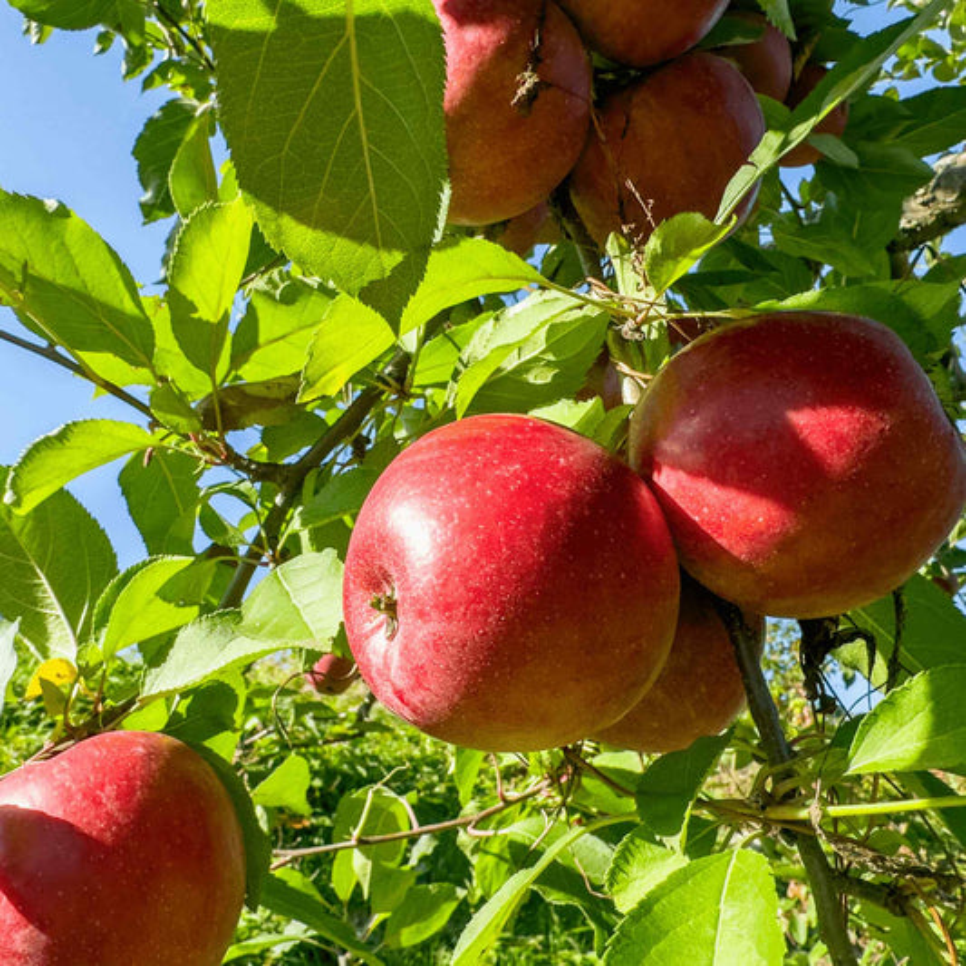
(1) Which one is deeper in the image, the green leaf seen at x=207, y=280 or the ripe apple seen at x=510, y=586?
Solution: The green leaf sits farther back.
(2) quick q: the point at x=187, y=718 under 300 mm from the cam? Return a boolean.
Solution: false
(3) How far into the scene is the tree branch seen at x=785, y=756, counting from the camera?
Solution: That's 373 mm.
